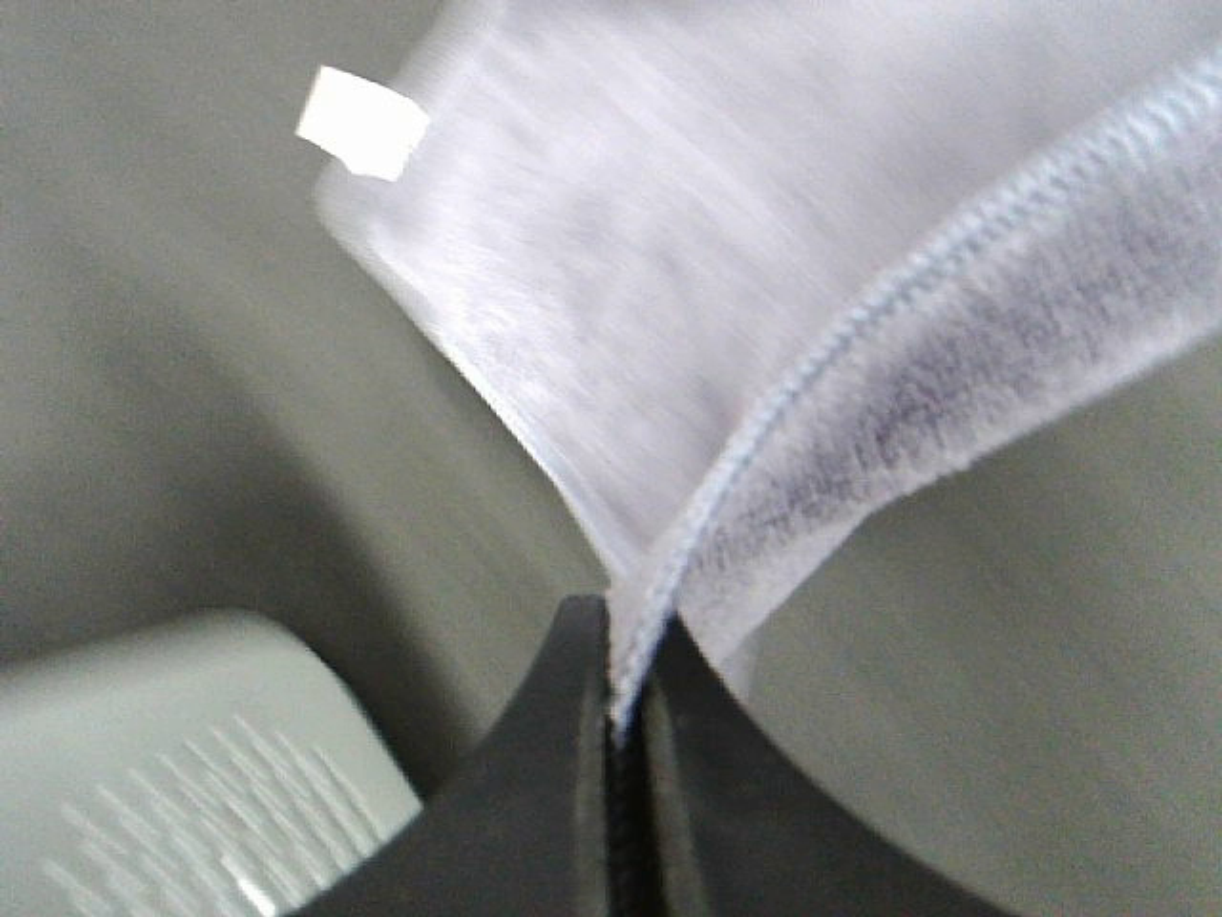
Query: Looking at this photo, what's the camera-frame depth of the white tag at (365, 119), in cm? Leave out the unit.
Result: 32.2
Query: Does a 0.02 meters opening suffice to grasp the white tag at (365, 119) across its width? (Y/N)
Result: N
